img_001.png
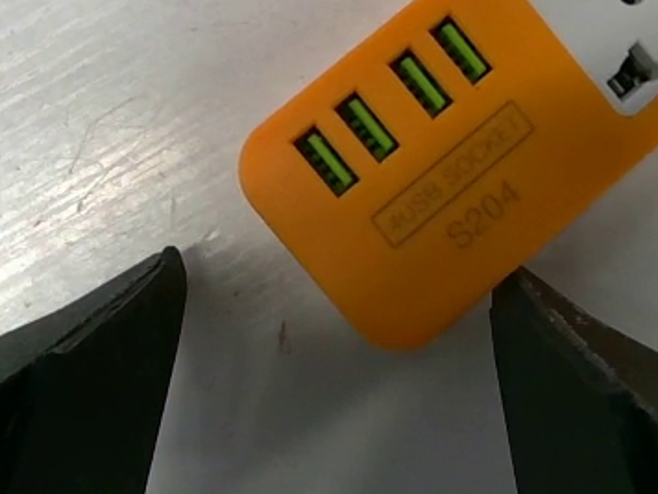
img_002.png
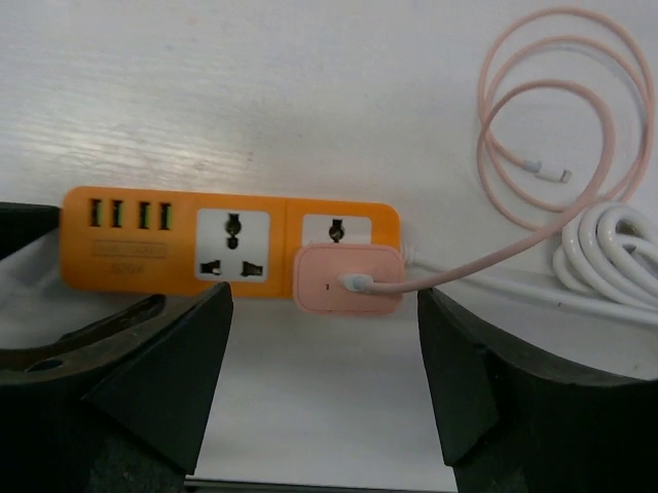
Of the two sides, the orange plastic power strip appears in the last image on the left.
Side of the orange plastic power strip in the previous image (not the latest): right.
